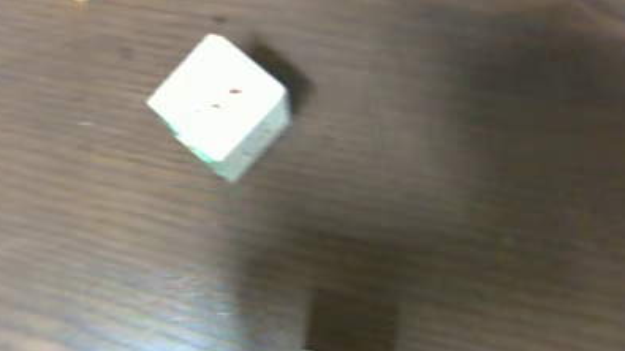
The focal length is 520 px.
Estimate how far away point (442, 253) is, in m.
0.173
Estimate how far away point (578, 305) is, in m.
0.165
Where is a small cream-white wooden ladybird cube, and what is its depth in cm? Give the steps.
Pixel: (220, 101)
Opposite edges: (186, 146), (259, 67)
Size in pixels = √((259 − 186)² + (146 − 67)²) = 108 px
Actual size ≈ 3.3 cm
Distance from the camera = focal length × actual size ÷ size in pixels = 520 × 3.3 ÷ 108 = 15.9 cm
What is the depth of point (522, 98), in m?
0.177
